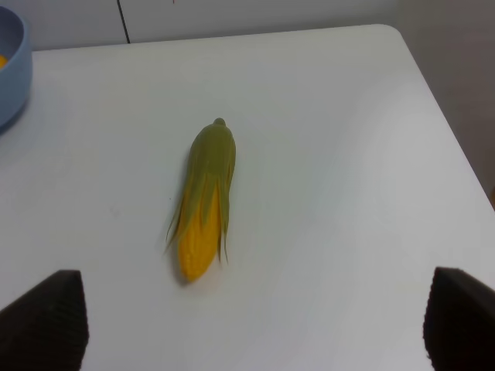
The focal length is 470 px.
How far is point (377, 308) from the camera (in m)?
0.417
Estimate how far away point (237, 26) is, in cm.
69.0
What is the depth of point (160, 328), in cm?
40.9
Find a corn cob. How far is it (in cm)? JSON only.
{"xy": [206, 201], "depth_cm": 44.5}
